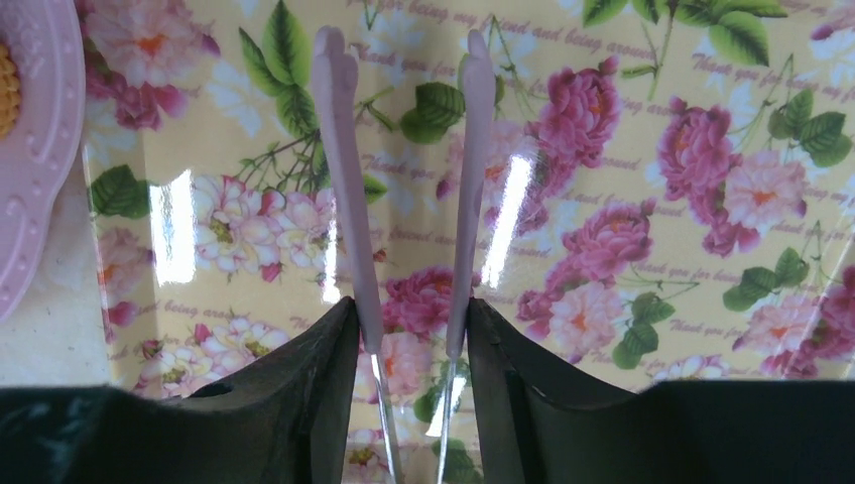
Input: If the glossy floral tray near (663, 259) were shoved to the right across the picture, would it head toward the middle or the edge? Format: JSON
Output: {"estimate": "the edge"}
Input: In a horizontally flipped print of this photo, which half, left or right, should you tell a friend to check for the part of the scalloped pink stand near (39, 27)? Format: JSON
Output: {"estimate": "right"}
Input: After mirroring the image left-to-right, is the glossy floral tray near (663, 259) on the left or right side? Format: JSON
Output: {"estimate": "left"}
